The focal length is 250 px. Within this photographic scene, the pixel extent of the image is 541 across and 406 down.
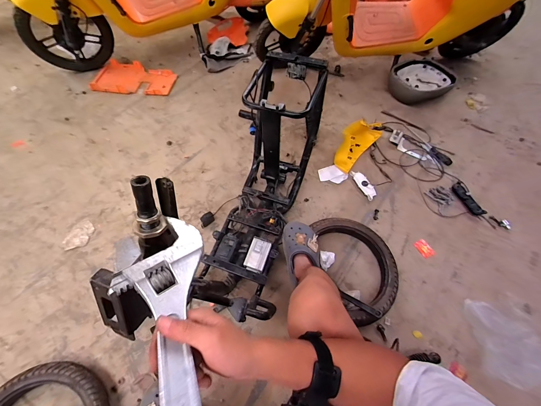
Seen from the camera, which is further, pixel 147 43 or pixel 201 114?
pixel 147 43

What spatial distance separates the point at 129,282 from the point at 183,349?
0.317ft

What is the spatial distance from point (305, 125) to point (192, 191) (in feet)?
2.159

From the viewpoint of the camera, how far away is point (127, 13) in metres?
1.210

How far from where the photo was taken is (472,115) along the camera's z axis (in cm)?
155.0

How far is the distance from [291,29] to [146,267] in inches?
51.38

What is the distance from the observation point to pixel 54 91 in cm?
133.5

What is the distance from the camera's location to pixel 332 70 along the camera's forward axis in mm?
1560

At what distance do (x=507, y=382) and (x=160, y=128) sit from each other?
5.253 ft

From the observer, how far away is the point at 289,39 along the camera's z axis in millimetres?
1268

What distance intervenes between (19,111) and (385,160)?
5.933 feet

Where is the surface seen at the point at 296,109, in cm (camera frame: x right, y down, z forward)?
(14.6, -52.5, 142.6)

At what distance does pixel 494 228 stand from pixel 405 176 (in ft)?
1.353

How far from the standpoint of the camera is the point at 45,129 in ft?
3.984

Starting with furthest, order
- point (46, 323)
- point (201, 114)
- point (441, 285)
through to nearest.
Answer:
point (201, 114) → point (441, 285) → point (46, 323)

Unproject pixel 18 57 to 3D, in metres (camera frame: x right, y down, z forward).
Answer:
(-1.437, -0.828, 1.450)

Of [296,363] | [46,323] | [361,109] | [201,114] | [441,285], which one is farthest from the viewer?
[361,109]

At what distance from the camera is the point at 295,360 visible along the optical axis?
0.300 meters

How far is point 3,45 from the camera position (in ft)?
4.957

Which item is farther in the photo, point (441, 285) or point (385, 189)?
point (385, 189)

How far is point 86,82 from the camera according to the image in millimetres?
1388

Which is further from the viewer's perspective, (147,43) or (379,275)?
(147,43)

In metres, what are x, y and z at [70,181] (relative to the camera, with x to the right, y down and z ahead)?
(-0.837, -0.092, 1.066)
